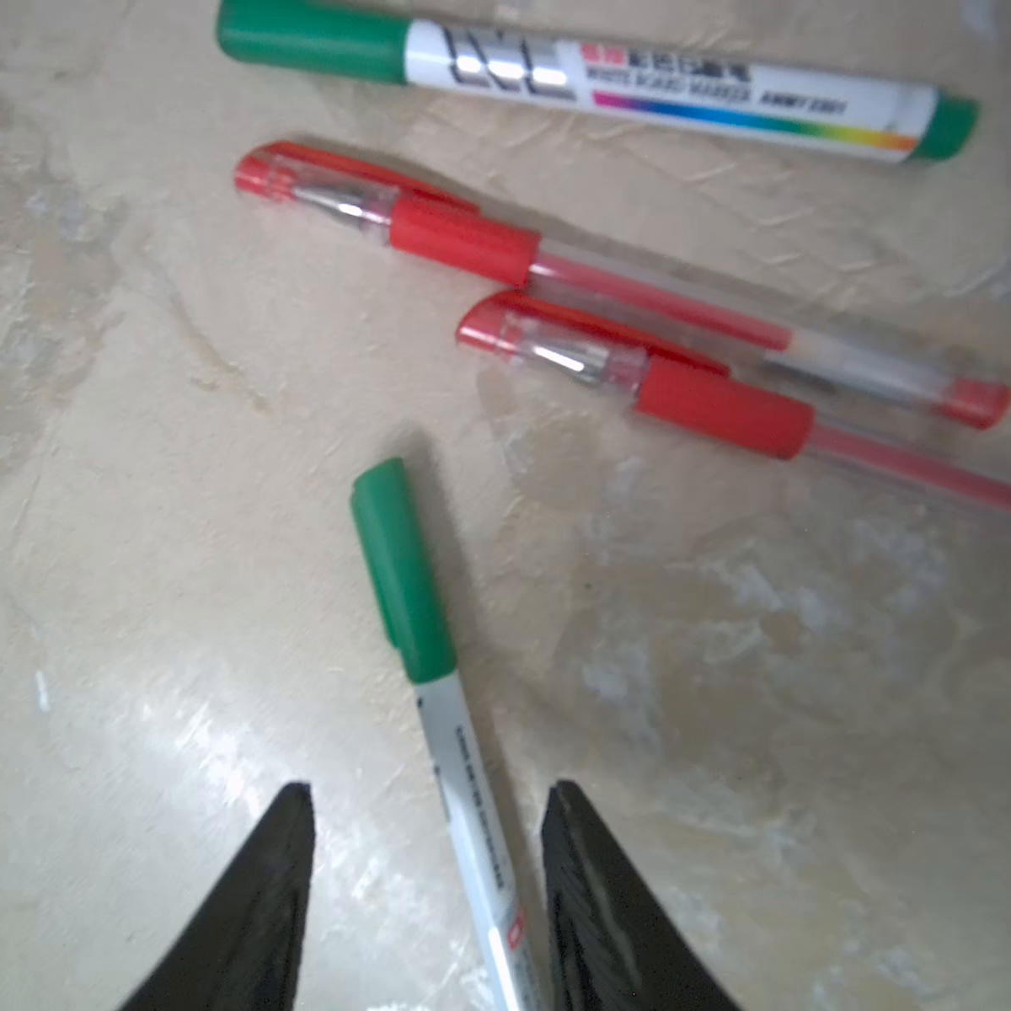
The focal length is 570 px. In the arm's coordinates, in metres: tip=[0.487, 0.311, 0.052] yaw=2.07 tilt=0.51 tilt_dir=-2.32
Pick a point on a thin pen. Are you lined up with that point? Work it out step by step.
Thin pen: pixel (470, 789)
Spot straight below the gripper: (443, 763)
Error right in the image ≈ 0.006 m
Error up in the image ≈ -0.004 m
Image right, in the arm's axes = (cos(yaw), sin(yaw)) = (cos(2.07), sin(2.07)) = (-0.479, 0.878)
Image up, in the arm's axes = (-sin(yaw), cos(yaw)) = (-0.878, -0.479)
Move = error right × image right + error up × image up = 0.006 × (-0.479, 0.878) + (-0.004) × (-0.878, -0.479) = (0.001, 0.007) m
Goal = tip + move = (0.487, 0.311) + (0.001, 0.007) = (0.488, 0.318) m
Distance to move = √(0.001² + 0.007²) = 0.007 m
Lined up (within 0.02 m)? 0.007 < 0.02, so yes
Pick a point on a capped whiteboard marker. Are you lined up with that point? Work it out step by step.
Capped whiteboard marker: pixel (637, 82)
Spot straight below the gripper: (443, 763)
Error right in the image ≈ 0.038 m
Error up in the image ≈ 0.122 m
Image right, in the arm's axes = (cos(yaw), sin(yaw)) = (cos(2.07), sin(2.07)) = (-0.479, 0.878)
Image up, in the arm's axes = (-sin(yaw), cos(yaw)) = (-0.878, -0.479)
Move = error right × image right + error up × image up = 0.038 × (-0.479, 0.878) + 0.122 × (-0.878, -0.479) = (-0.125, -0.025) m
Goal = tip + move = (0.487, 0.311) + (-0.125, -0.025) = (0.362, 0.286) m
Distance to move = √((-0.125)² + (-0.025)²) = 0.127 m
Lined up (within 0.02 m)? 0.127 ≥ 0.02, so no
